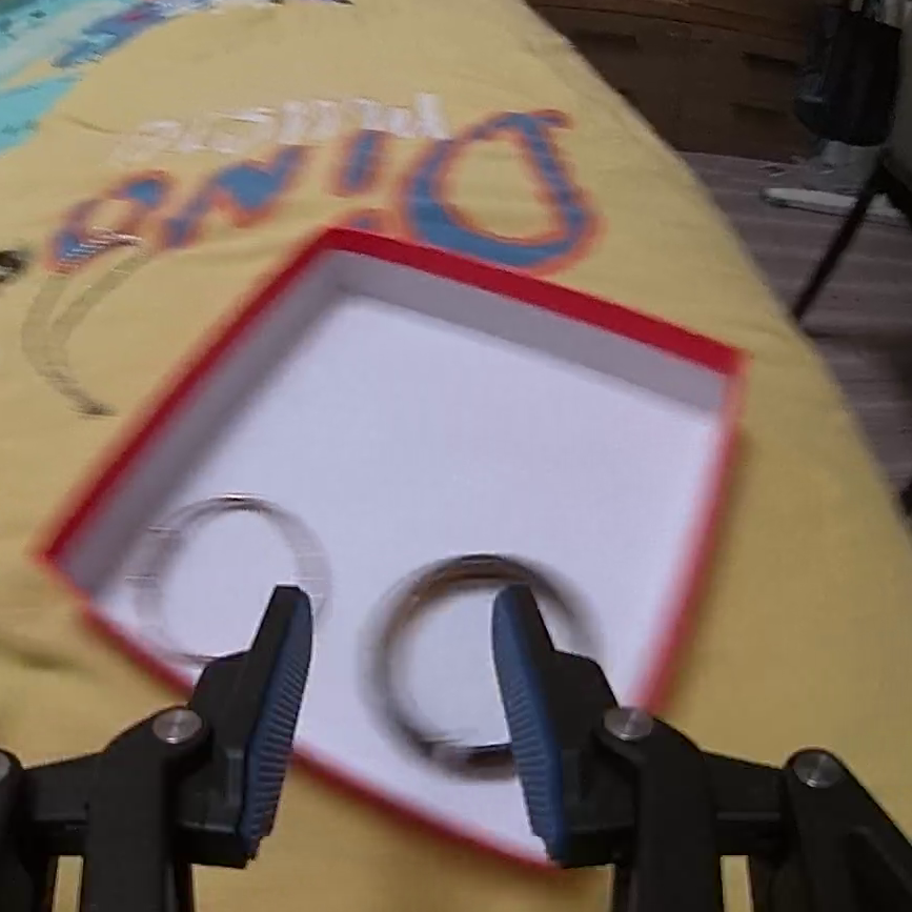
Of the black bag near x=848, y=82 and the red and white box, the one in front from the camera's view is the red and white box.
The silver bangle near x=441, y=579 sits 226 millimetres from the camera.
